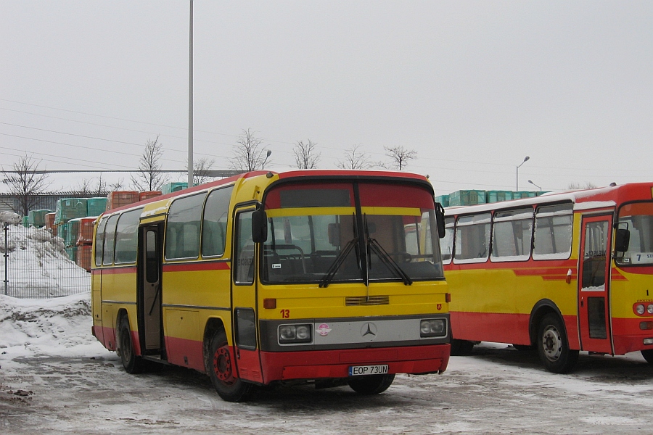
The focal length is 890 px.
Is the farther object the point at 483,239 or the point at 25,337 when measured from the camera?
the point at 25,337

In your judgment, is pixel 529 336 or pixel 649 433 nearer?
pixel 649 433

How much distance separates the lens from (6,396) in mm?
12203

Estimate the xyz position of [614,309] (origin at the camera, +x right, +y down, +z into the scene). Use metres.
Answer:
(4.41, 1.42, 13.63)

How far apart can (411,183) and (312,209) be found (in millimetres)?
1451

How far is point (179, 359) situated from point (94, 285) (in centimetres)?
632

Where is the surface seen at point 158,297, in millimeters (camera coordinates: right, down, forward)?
(-2913, 1390, 15438)

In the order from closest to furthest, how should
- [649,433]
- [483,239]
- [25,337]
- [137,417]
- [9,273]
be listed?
[649,433] < [137,417] < [483,239] < [25,337] < [9,273]

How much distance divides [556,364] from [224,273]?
21.0 feet

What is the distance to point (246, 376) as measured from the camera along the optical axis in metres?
11.0

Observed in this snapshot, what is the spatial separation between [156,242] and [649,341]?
8131mm

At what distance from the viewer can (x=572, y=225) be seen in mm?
14695

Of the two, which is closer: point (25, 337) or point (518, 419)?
point (518, 419)

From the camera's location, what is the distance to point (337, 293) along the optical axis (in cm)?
1045

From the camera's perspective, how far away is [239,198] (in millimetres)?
11484

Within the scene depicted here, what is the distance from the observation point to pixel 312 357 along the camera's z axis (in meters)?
10.4

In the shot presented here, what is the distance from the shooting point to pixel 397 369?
10742 millimetres

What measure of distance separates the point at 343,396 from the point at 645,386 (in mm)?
4463

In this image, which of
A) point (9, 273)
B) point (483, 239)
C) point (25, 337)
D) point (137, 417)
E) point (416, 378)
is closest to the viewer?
point (137, 417)

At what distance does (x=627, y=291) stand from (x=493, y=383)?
2464 millimetres

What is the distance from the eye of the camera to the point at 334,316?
10.5 meters

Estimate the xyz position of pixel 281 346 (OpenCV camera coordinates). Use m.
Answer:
(-0.52, 1.49, 10.33)

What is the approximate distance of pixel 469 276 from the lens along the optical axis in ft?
58.6
